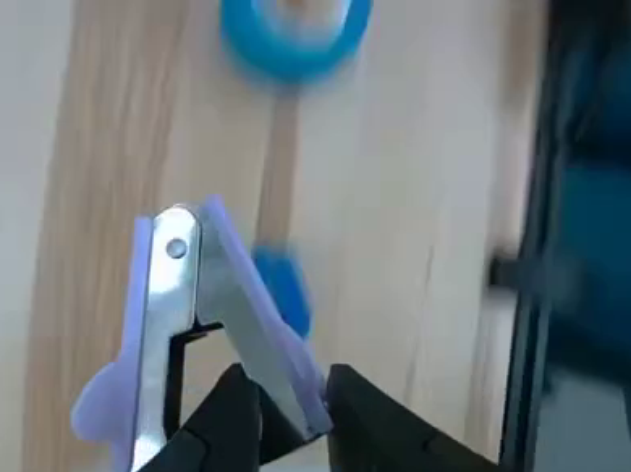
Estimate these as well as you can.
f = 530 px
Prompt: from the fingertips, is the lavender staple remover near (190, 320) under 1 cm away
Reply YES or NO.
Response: NO.

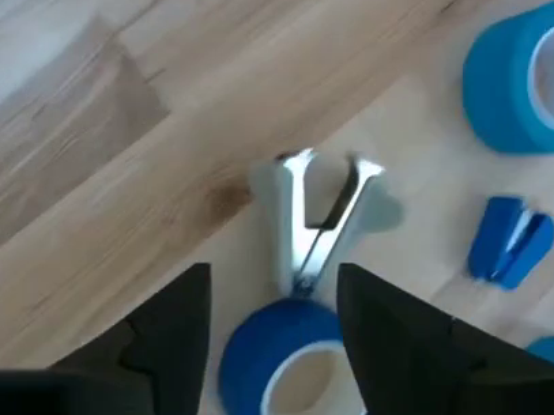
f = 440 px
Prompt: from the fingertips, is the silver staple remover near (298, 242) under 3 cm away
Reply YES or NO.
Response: NO.

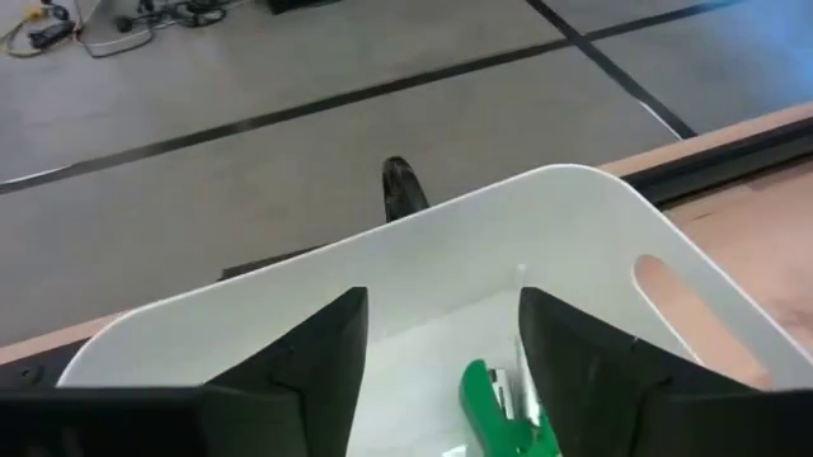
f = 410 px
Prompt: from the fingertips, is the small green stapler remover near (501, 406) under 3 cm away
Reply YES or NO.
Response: NO.

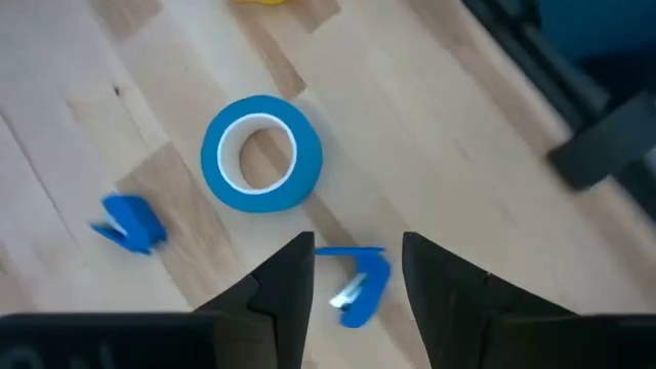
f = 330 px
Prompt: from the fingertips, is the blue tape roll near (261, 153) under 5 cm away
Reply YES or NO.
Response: NO.

